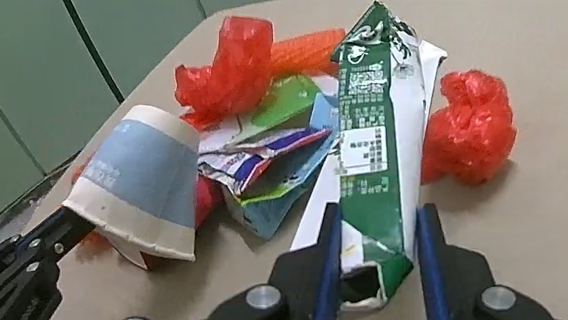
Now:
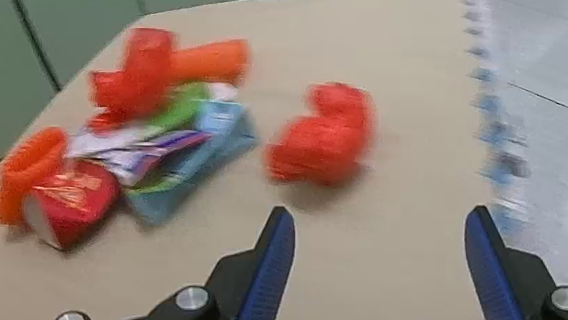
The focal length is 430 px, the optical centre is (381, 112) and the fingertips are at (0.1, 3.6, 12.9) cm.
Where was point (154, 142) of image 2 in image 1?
[258, 143]
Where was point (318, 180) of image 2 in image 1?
[465, 177]
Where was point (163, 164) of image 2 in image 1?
[274, 167]
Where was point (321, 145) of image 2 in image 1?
[470, 138]
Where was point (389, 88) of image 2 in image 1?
[518, 77]
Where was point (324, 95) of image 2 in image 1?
[467, 84]
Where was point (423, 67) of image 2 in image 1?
[550, 54]
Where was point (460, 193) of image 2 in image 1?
out of view
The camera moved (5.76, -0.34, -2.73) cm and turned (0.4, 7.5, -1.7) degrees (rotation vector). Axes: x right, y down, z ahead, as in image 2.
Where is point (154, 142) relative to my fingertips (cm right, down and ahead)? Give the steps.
In image 1: (258, 143)
Lens distortion: too large to triangulate
Depth ~ 30.4 cm
Right of the camera ~ -17.8 cm
Down from the camera ~ 2.3 cm
From the fingertips = (right, down, depth) - fingertips = (-17.8, 2.3, 30.4) - (0.1, 3.6, 12.9) = (-17.9, -1.3, 17.5) cm
Between the fingers? no
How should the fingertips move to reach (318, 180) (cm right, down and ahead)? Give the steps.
In image 1: (465, 177)
Lens distortion: small
With the camera's turn undone = (465, 177) rotated by (-0.4, -7.5, 1.7) degrees = (406, 181)
Disparity in x = 406 - 318 = 88 px
Pixels from centre = 406 - 381 = 25 px
Depth = (focal length * move right - pixels from centre * move ahead) / disparity = (430 * 5.76 - 25 * (-2.73)) / 88 = (2476.8 - (-68.25)) / 88 = 2545.05 / 88 = 28.9 cm
Right of the camera = (x - centre x) * depth / focal length = (318 - 381) * 28.9 / 430 = -4.2 cm
Down from the camera = (y - centre y) * depth / focal length = (180 - 112) * 28.9 / 430 = 4.6 cm
From the fingertips = (right, down, depth) - fingertips = (-4.2, 4.6, 28.9) - (0.1, 3.6, 12.9) = (-4.3, 1.0, 16.0) cm
Between the fingers? no
